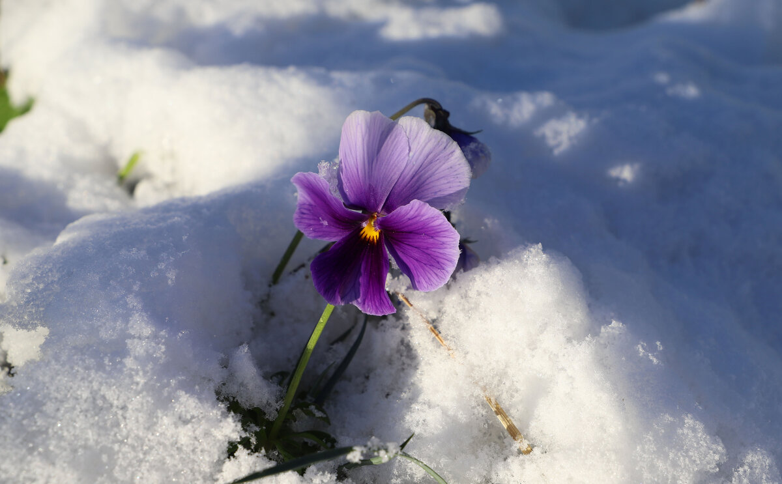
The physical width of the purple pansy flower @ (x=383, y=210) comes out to 2 inches.
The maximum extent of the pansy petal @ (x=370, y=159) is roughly 1 inch.
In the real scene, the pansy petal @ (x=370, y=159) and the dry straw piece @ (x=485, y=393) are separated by 3 inches, point to point.
